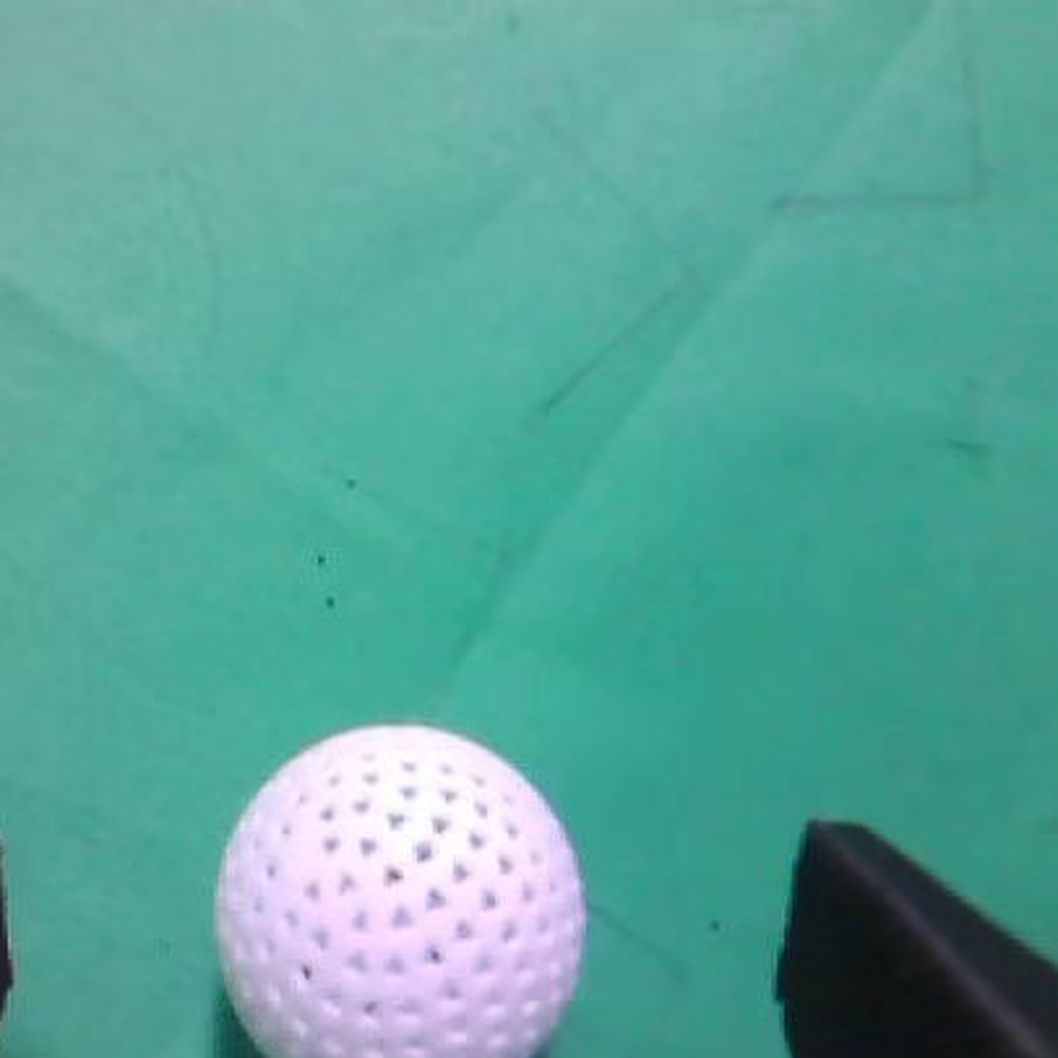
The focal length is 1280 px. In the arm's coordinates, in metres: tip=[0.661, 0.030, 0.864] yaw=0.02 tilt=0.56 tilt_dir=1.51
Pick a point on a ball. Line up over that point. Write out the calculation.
Ball: at (405, 918)
Spot straight below the gripper: (406, 918)
Gap right in the picture ≈ 0.000 m
Gap up in the picture ≈ 0.000 m
Picture right, in the arm's axes = (cos(yaw), sin(yaw)) = (cos(0.02), sin(0.02)) = (1.000, 0.020)
Picture up, in the arm's axes = (-sin(yaw), cos(yaw)) = (-0.020, 1.000)
Move = gap right · picture right + gap up · picture up = 0.000 · (1.000, 0.020) + 0.000 · (-0.020, 1.000) = (0.000, 0.000) m
Goal = tip + move = (0.661, 0.030) + (0.000, 0.000) = (0.661, 0.030) m
Length of the move = √(0.000² + 0.000²) = 0.000 m
Already lined up (within 0.02 m)? 0.000 < 0.02, so yes
